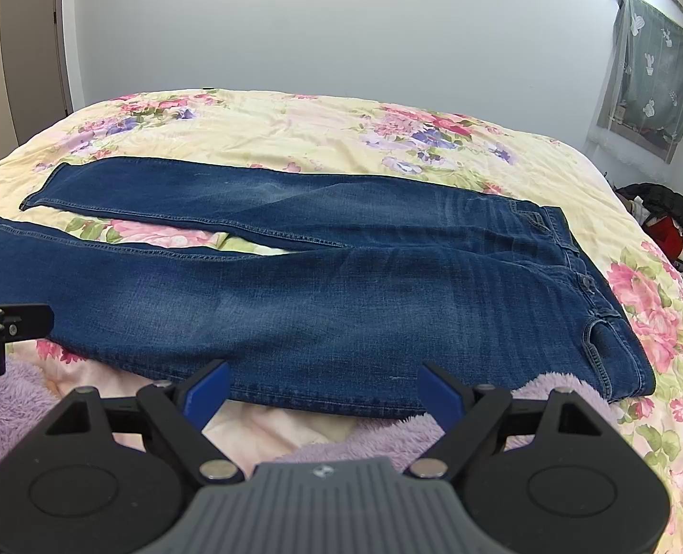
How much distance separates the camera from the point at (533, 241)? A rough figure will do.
0.48 m
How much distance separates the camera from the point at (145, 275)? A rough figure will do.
0.36 m
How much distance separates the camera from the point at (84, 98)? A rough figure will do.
2.18 m
